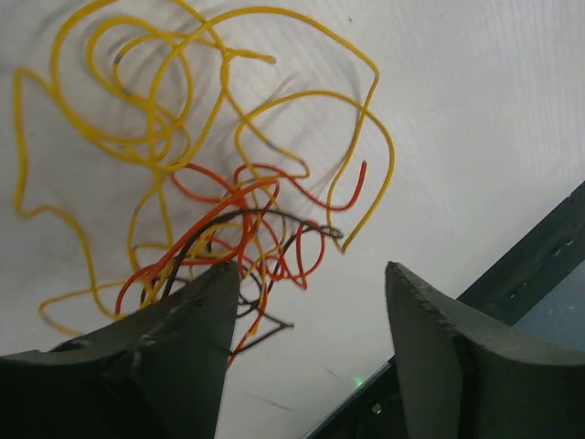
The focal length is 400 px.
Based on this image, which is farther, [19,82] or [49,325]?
[49,325]

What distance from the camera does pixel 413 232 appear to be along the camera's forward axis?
0.780 ft

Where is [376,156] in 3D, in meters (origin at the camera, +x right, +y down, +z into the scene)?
(0.041, -0.031, 0.194)

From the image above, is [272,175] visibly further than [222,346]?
Yes

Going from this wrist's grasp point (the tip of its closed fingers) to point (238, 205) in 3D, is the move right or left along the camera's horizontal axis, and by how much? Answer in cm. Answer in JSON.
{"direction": "left", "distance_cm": 3.1}

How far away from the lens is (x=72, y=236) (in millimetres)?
152

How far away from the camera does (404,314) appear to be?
0.11 metres

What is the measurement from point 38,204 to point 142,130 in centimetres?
4.3

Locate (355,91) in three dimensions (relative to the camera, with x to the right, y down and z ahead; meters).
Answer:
(0.027, -0.055, 0.170)

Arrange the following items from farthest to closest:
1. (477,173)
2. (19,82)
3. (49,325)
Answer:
(477,173)
(49,325)
(19,82)

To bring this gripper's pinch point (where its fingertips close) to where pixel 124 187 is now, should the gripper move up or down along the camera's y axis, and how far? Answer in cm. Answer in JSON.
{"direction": "up", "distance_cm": 3.1}

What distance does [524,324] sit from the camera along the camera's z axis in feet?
1.31

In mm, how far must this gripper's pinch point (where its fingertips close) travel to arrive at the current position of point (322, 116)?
67

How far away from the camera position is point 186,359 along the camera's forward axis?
90 mm

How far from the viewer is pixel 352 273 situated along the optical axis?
0.765ft

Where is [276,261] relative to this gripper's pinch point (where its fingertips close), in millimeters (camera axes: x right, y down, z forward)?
(-15, 1, 53)

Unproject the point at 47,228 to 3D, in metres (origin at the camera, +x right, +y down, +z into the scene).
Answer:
(-0.088, 0.003, 0.147)

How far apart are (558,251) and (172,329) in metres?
0.37

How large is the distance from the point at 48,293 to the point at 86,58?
91 mm

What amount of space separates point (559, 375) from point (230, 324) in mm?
107

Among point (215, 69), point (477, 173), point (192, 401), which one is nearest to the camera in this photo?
point (192, 401)

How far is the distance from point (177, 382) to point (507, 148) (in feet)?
0.76

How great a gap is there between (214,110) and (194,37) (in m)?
0.03

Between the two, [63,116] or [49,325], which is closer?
[63,116]

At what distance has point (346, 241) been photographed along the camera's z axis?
0.22 meters

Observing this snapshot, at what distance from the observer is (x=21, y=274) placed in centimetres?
15.1

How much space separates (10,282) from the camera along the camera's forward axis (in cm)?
15.1
